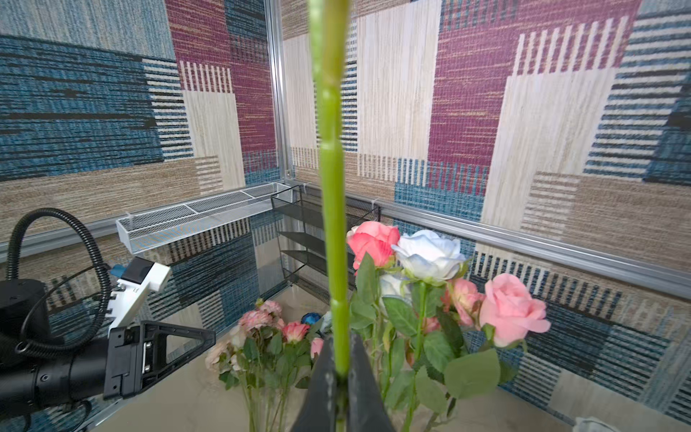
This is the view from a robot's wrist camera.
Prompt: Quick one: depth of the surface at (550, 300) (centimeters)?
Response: 52 cm

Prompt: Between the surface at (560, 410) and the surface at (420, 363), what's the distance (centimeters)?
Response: 56 cm

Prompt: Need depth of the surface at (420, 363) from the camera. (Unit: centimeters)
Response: 27 cm

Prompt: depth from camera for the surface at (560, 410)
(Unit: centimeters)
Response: 55 cm

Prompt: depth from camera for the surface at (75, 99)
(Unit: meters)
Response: 0.47 m

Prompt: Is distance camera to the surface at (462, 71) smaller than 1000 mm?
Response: yes

